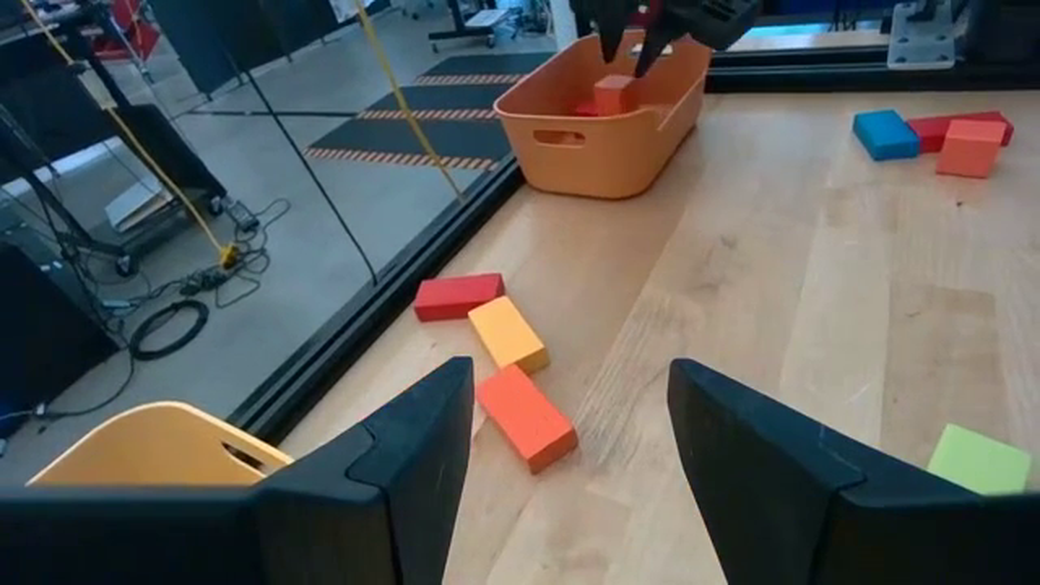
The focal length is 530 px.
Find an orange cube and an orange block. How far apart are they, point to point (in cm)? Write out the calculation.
Orange cube: at (615, 88), depth ≈ 52.4 cm
Orange block: at (537, 428), depth ≈ 26.7 cm
Gap in the image plane ≈ 28.7 cm
Depth gap = 52.4 - 26.7 = 25.7 cm
Total distance = √(gap in the image plane² + depth gap²) = √(28.7² + 25.7²) = 38.5 cm
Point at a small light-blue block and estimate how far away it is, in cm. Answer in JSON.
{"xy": [889, 140], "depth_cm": 40.1}
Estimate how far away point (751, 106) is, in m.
0.52
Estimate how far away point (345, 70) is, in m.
4.26
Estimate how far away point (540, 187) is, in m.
0.48
